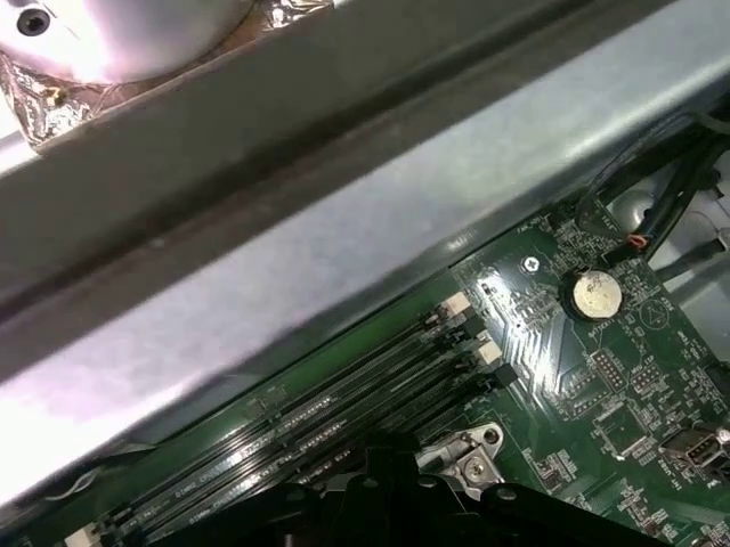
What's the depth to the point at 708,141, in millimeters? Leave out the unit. 203
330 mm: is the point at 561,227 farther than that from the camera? no
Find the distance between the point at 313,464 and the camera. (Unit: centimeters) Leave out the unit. 16.8
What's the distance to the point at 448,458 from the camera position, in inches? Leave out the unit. 6.6
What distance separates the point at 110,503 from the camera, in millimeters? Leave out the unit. 162
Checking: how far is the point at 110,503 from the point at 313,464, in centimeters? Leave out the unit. 7.5
